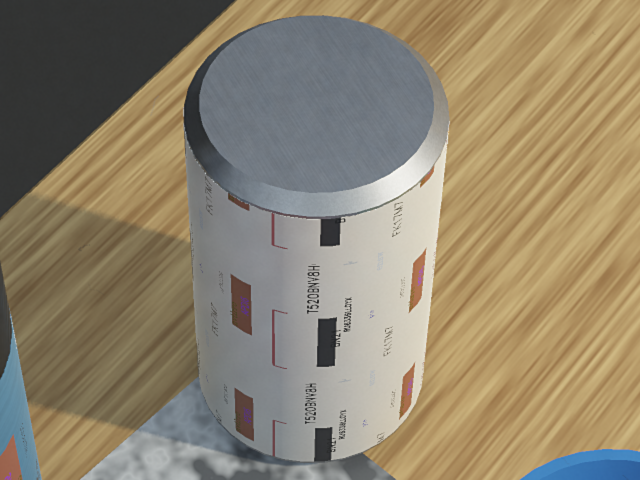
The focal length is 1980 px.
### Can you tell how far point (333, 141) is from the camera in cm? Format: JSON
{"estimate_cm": 48.1}

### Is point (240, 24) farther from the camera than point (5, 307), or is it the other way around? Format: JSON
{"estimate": "point (240, 24)"}

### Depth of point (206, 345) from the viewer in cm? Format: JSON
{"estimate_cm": 54.6}

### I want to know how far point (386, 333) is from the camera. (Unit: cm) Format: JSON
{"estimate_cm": 52.2}

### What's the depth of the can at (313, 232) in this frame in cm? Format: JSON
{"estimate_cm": 47.7}

